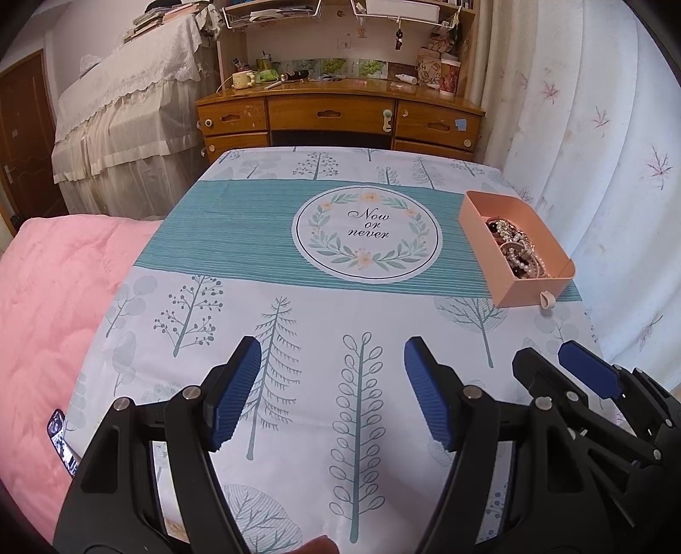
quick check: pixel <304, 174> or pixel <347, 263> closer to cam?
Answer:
That would be pixel <347, 263>.
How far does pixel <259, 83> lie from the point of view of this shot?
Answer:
The camera is 98.4 cm from pixel <259, 83>.
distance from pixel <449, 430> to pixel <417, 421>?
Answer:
About 14.7 cm.
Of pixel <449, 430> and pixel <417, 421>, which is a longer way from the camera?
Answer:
That would be pixel <417, 421>.
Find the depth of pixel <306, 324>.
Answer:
24.9 cm.
